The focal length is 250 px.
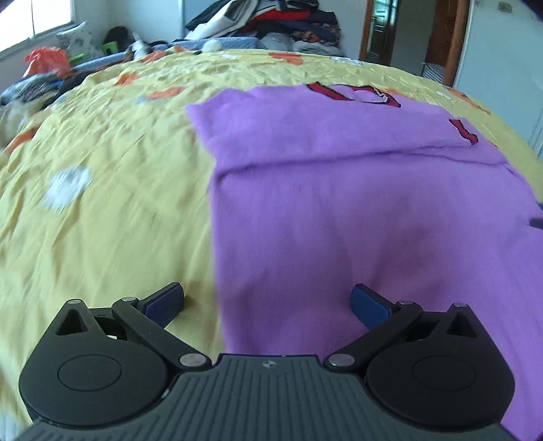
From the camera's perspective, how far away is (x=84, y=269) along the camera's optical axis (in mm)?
146

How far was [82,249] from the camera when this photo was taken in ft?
0.514

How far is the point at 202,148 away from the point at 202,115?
0.065 meters

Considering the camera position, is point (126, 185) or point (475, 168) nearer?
point (126, 185)

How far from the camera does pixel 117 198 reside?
19.4cm

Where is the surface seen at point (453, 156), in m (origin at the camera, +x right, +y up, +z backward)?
(0.249, 0.095, -0.262)

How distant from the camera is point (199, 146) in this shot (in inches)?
9.77

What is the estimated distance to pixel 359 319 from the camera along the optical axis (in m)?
0.124

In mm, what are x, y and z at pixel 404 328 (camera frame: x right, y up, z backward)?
(46, -34, -72)

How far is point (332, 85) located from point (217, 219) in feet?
1.086

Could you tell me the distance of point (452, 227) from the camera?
18.0cm

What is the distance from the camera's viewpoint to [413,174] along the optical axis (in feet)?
0.744

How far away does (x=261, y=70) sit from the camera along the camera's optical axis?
460mm

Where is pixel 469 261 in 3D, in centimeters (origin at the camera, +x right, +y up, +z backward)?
(16.3, -2.7, -15.5)

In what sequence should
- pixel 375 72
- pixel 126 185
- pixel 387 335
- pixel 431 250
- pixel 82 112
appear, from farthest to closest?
pixel 375 72, pixel 82 112, pixel 126 185, pixel 431 250, pixel 387 335

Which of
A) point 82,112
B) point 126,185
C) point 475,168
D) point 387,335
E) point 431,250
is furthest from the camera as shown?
point 82,112

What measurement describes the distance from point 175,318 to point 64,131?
372mm

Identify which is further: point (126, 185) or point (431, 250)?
point (126, 185)

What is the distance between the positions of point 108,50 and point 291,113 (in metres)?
2.601

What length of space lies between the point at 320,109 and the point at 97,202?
283 millimetres

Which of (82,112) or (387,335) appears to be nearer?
(387,335)

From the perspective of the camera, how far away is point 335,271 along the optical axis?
155 millimetres

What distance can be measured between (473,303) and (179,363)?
0.188 meters
